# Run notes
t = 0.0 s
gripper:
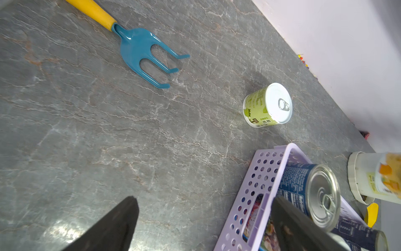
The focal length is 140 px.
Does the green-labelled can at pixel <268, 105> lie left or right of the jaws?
right
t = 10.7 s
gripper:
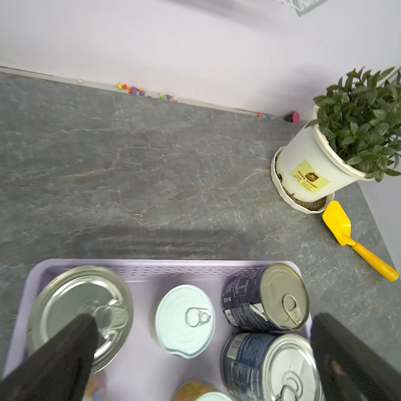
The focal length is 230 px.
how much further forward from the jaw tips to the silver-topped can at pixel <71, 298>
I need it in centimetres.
8.3
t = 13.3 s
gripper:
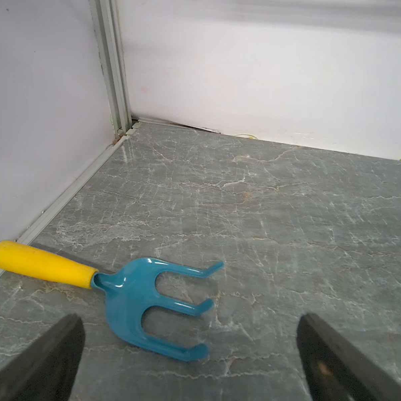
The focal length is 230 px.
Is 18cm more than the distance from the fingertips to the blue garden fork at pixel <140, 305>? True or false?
True.
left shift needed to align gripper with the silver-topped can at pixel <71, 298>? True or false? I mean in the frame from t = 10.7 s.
True.
